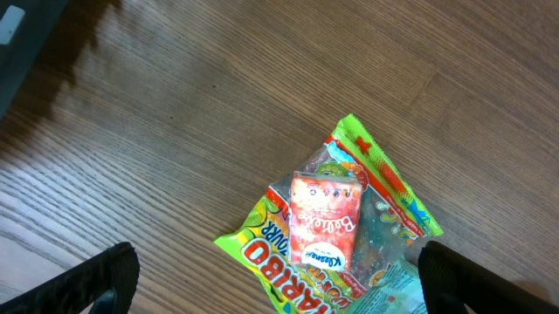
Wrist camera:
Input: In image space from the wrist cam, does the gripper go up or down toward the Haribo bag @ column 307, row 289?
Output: down
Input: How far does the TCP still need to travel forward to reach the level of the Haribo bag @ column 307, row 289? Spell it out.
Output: ten centimetres
